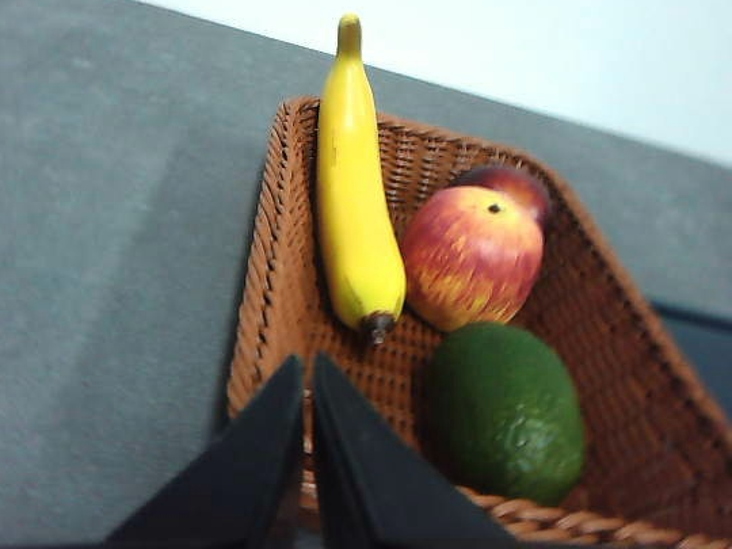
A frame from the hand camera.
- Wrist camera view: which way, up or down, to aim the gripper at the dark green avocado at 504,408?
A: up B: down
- B
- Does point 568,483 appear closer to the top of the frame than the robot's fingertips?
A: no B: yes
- A
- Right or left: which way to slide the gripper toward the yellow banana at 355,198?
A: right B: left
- A
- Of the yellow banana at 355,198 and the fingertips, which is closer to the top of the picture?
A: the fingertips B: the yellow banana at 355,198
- B
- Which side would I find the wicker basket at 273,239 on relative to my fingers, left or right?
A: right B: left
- B
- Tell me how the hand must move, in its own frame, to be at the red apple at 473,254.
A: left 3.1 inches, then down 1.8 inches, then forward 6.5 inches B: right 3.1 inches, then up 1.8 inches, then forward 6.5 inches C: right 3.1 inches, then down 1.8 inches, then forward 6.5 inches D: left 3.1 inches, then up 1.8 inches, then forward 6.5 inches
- C
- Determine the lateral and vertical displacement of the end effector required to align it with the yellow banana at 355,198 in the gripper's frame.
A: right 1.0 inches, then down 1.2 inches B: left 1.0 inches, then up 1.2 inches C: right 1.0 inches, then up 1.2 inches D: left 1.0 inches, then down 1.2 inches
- A
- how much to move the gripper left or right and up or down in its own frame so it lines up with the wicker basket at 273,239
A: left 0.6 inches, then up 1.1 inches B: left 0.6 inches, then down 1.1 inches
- B
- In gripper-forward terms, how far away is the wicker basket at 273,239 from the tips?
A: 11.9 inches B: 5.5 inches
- B
